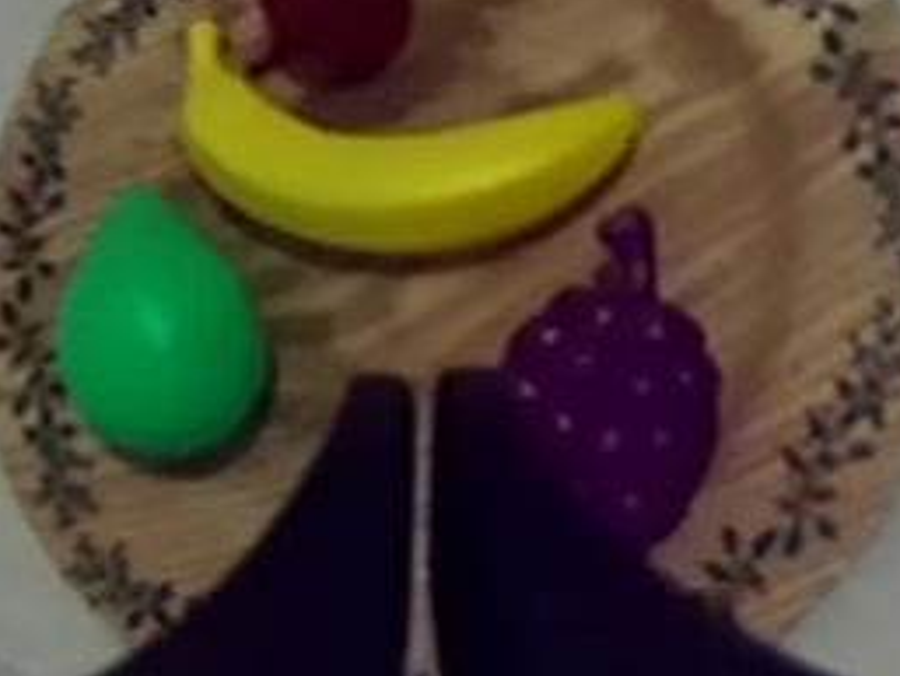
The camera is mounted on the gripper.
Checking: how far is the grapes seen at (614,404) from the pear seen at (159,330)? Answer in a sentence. I get 132mm.
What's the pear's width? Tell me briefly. The pear: about 72mm.
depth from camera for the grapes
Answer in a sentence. It's 348mm away.
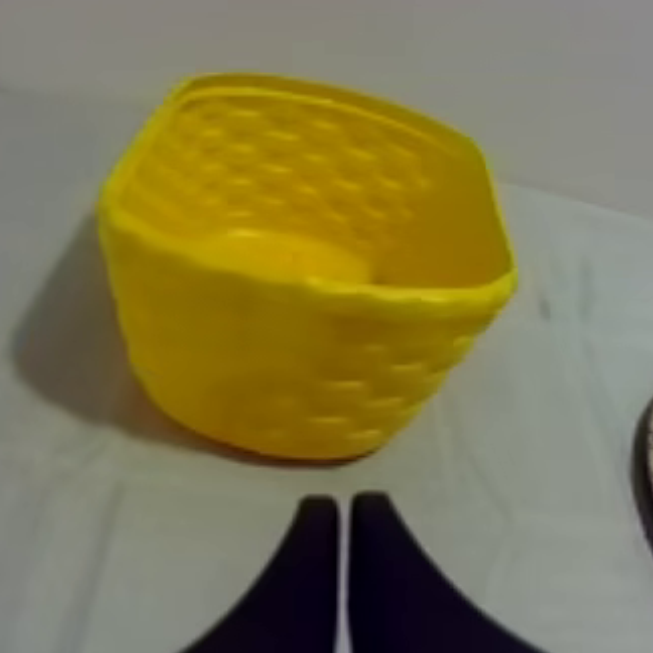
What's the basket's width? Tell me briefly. The basket: about 176mm.
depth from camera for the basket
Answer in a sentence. It's 328mm away.
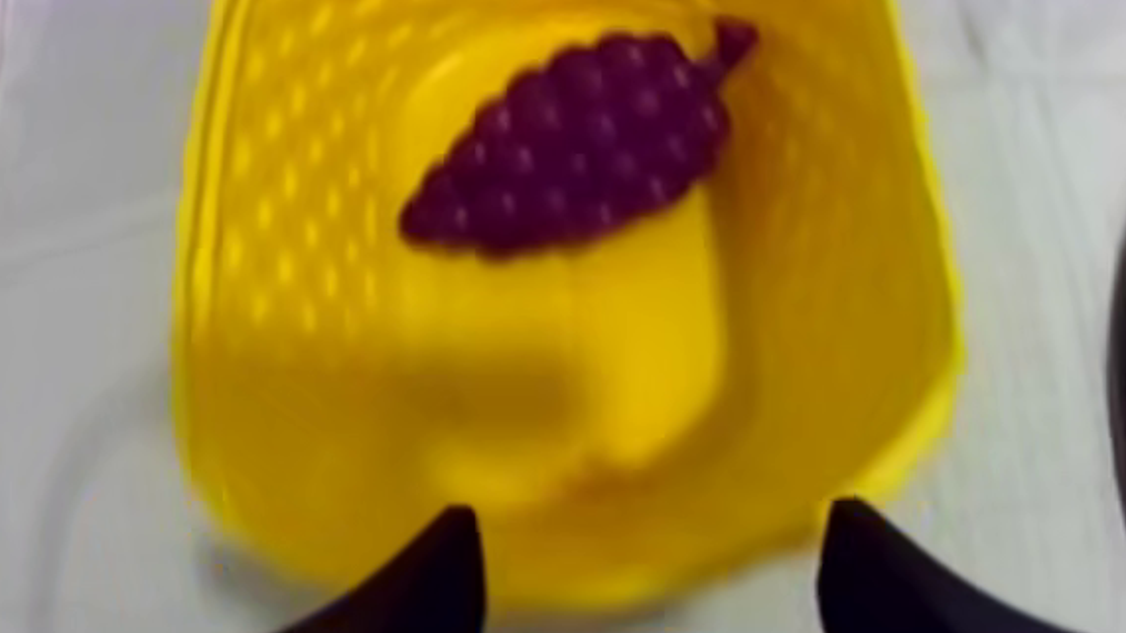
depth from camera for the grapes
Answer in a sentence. It's 229mm away.
